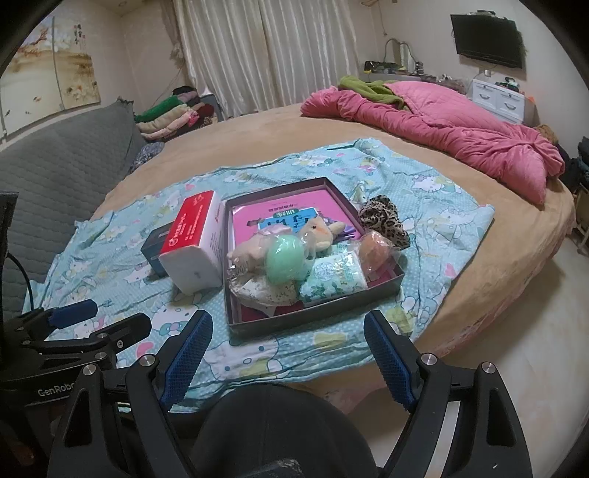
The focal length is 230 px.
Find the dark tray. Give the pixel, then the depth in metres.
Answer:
[313,316], 0.262 metres

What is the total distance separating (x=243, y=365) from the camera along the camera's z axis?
243mm

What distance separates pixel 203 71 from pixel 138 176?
2038mm

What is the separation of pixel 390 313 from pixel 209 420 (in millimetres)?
256

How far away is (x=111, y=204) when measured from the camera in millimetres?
752

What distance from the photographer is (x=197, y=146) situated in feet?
3.552

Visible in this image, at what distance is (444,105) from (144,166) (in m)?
1.609

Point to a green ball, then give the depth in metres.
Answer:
(285, 259), 0.250 metres

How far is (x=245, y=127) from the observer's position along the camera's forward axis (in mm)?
1193

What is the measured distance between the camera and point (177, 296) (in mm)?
342

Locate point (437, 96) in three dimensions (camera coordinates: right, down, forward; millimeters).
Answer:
(674, -711, 694)

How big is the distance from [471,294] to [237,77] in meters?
3.035

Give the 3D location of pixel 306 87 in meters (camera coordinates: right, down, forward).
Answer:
(0.211, -2.175, 2.430)

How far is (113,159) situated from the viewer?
3.373ft

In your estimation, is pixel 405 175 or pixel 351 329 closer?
pixel 351 329

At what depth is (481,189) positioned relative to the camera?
0.401 metres

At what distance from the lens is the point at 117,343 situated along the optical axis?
0.102 metres

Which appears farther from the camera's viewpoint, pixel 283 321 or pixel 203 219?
pixel 203 219

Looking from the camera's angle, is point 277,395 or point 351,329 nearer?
point 277,395
